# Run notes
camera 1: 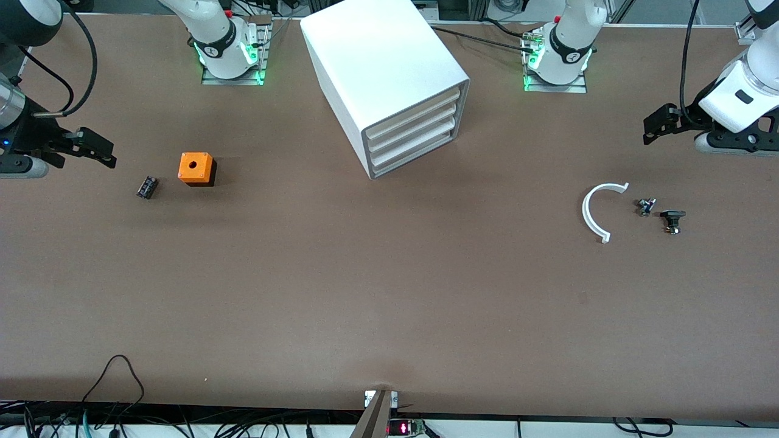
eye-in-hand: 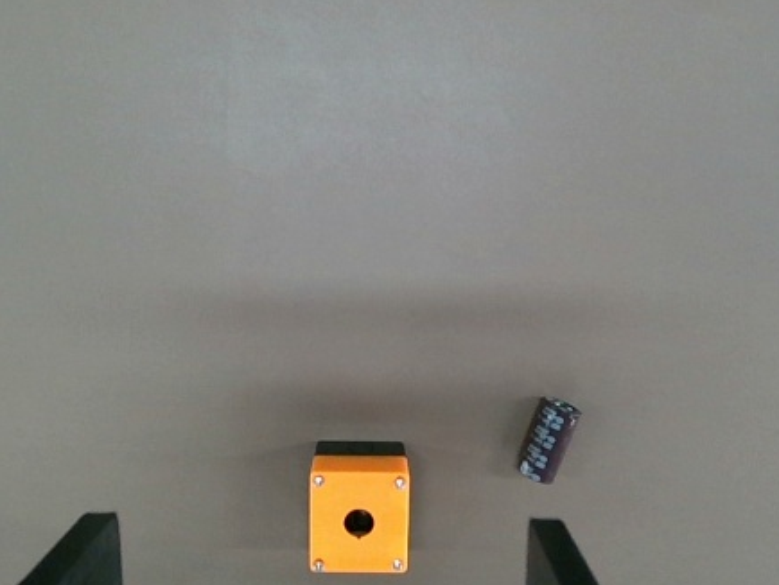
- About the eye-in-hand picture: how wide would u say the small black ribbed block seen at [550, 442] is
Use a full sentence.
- In reality, the small black ribbed block seen at [550, 442] is 3.2 centimeters wide.
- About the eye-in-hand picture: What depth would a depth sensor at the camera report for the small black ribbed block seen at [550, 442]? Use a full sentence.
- The distance between the camera and the small black ribbed block seen at [550, 442] comes out to 53.5 centimeters.
